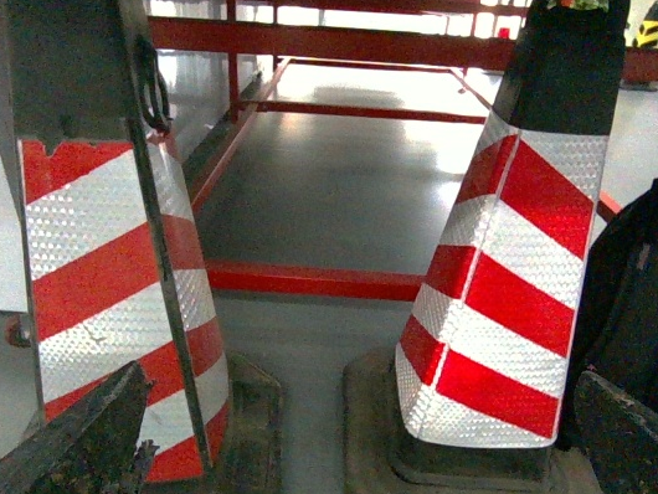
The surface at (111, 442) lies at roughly 7 cm from the camera.
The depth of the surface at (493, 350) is 61 cm.
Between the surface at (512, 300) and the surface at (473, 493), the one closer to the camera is the surface at (512, 300).
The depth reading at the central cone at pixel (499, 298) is 58 cm.
